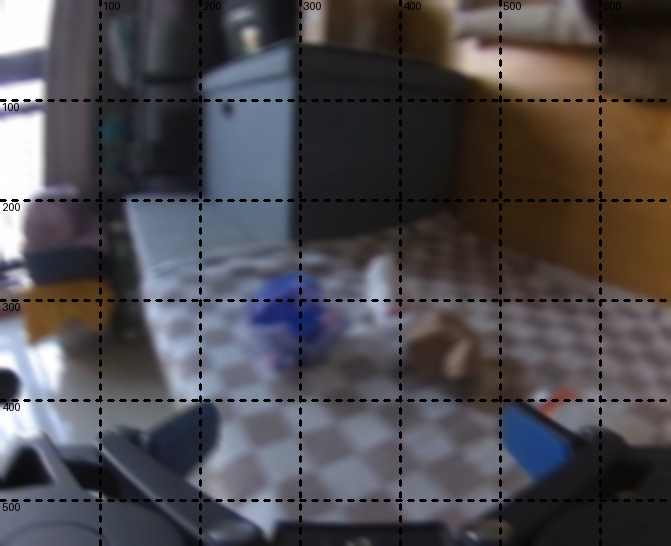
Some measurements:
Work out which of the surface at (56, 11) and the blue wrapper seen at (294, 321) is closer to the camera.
The blue wrapper seen at (294, 321), it seems.
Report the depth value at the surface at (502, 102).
726 millimetres or so.
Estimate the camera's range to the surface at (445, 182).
I'd say 850 millimetres.
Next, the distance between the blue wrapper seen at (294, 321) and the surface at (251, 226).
Approximately 466 millimetres.
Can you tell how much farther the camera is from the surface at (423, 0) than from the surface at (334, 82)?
Looks like 185 millimetres.
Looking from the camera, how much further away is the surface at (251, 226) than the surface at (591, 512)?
Around 829 millimetres, I think.
